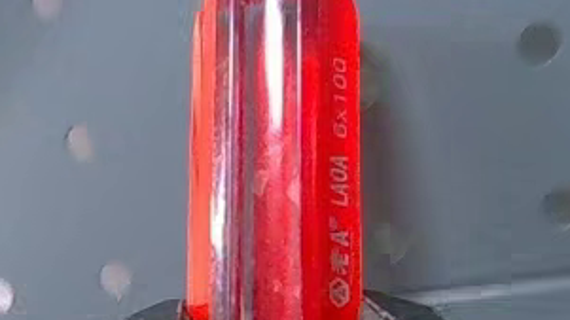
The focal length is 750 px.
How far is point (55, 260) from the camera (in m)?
0.14
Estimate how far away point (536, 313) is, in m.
0.12
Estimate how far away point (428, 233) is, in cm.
12.2
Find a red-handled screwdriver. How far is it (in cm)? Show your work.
Pixel: (275, 275)
Edge pixels: (184, 310), (360, 309)
Apparent size = √((360 − 184)² + (310 − 309)²) = 176 px
Physical size ≈ 2.3 cm
Distance = focal length × physical size ÷ apparent size = 750 × 2.3 ÷ 176 = 9.8 cm
